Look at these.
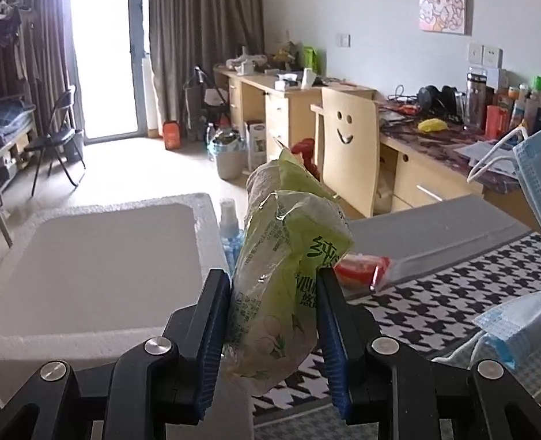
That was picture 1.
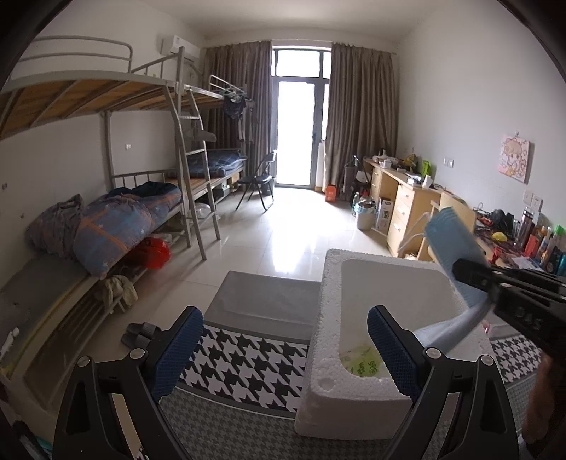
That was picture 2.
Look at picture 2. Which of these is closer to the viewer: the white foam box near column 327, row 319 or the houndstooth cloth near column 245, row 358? white foam box
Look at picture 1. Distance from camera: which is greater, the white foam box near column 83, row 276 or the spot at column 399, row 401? white foam box near column 83, row 276
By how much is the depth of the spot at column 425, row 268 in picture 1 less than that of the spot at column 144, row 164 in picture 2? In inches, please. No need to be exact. 67
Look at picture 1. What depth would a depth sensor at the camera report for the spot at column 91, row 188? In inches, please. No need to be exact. 97
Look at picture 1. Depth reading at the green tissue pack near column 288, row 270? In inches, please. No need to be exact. 4
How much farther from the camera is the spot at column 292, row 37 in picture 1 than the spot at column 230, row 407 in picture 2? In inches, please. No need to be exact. 99
